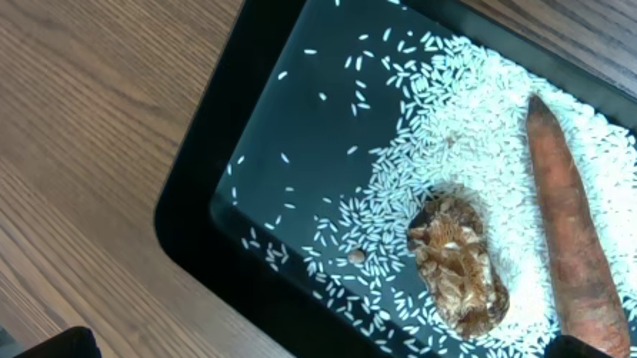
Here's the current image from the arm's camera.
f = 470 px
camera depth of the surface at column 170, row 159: 0.297 m
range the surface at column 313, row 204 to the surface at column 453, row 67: 0.104 m
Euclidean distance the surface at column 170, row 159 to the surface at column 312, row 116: 0.103 m
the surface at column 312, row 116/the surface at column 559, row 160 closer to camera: the surface at column 559, row 160
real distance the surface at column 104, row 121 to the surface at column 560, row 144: 0.273 m
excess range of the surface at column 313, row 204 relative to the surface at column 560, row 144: 0.065 m
